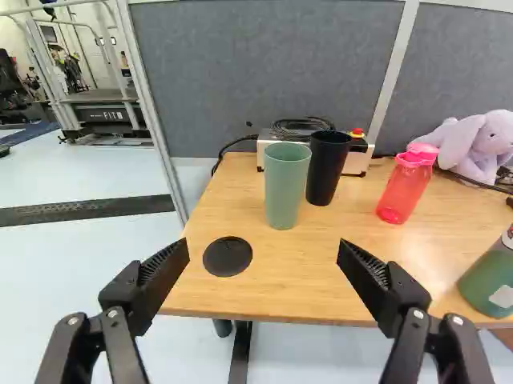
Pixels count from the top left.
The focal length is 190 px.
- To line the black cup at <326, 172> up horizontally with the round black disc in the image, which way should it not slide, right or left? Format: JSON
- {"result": "right"}
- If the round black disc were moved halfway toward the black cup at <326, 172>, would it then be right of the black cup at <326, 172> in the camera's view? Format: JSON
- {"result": "no"}
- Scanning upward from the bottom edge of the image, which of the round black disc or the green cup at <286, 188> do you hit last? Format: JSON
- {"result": "the green cup"}
